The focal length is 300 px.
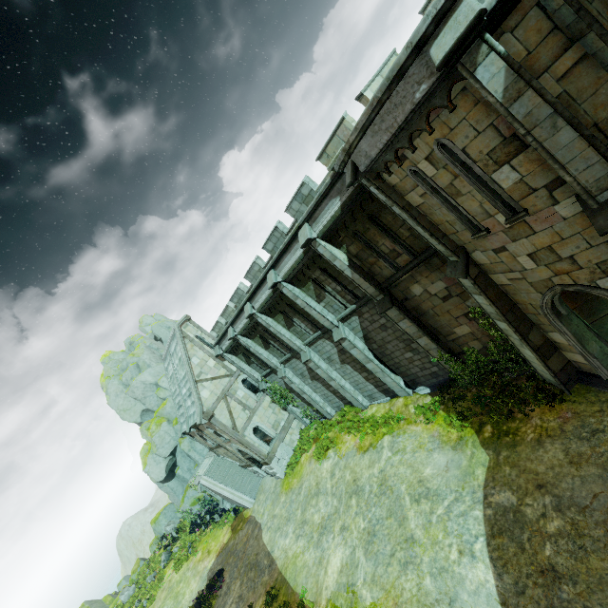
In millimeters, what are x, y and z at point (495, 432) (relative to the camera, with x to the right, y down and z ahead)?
(6912, 4648, 10977)

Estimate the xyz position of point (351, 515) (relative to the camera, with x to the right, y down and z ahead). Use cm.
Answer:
(212, 952, 1369)

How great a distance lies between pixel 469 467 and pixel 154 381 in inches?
1358

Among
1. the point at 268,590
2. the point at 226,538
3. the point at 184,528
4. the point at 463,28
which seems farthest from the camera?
the point at 184,528

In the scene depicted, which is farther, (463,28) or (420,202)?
(420,202)

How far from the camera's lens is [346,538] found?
1302 centimetres

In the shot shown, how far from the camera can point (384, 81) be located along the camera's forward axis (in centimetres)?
602

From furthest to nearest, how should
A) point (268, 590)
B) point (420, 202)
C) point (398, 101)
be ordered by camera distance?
point (268, 590), point (420, 202), point (398, 101)

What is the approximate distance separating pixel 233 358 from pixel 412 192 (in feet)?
63.7

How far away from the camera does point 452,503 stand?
33.8 ft

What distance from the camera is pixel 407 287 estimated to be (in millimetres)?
12836

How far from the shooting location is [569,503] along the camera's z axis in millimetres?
7918

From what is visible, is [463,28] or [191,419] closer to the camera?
[463,28]

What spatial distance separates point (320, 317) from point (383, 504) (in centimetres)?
864

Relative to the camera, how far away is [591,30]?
4.70 meters

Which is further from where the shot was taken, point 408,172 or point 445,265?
point 445,265

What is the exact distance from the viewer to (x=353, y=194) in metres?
10.9

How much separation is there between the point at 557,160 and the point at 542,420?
831cm

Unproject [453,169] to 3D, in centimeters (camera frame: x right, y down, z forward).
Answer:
(342, -307, 695)

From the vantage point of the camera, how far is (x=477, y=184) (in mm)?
6953

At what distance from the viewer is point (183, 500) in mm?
33312

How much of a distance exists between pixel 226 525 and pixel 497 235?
29623 millimetres

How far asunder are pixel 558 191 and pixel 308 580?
17336 millimetres
